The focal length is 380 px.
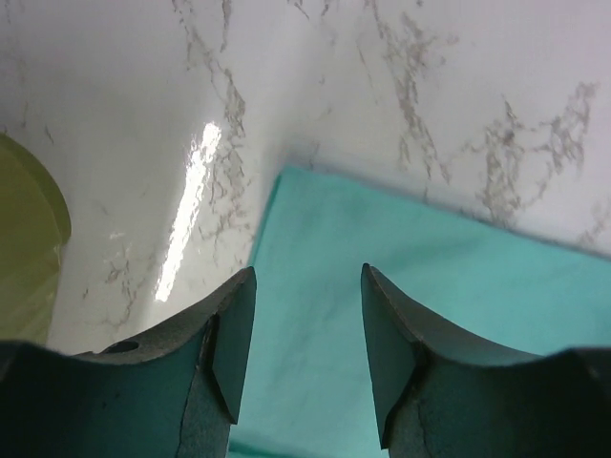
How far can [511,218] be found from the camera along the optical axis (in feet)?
0.758

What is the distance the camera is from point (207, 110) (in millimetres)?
197

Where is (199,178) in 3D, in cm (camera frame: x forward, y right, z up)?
(20.7, -6.2, 2.9)

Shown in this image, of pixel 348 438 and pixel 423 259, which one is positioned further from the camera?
pixel 348 438

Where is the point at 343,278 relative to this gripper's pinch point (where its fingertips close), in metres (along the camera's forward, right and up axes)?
(0.084, 0.022, -0.011)

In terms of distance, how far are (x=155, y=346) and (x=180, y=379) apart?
0.012 m

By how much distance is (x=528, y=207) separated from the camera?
23.0 centimetres

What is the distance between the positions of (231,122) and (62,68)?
8.6 cm

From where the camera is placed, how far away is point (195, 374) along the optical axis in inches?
2.87

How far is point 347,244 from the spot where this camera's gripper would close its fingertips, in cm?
8.1

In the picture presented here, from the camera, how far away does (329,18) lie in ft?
0.618

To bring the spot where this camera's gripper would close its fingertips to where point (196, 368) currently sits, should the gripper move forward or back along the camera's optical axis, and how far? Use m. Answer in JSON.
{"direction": "back", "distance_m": 0.076}

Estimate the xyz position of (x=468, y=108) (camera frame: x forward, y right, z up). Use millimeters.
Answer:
(208, 88, 69)

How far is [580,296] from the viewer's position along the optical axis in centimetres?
25.3

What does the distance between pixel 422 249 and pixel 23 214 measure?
210 millimetres

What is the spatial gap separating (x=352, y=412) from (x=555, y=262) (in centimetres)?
17.2

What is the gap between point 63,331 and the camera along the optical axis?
22.8 centimetres

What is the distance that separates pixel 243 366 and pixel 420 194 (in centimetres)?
14.6

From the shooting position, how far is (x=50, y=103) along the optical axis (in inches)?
7.43

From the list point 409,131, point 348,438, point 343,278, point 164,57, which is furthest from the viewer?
point 348,438

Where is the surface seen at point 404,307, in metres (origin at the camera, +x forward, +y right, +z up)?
(0.101, 0.025, -0.021)

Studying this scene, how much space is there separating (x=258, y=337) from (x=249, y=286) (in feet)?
0.392

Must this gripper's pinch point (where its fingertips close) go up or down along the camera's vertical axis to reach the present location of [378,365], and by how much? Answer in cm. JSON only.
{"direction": "down", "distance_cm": 2.2}

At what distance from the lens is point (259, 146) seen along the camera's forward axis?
0.205 metres

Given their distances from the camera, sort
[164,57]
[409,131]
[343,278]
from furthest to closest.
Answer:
[343,278], [409,131], [164,57]

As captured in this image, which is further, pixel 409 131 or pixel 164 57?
pixel 409 131

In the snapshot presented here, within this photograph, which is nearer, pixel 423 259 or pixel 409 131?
pixel 409 131
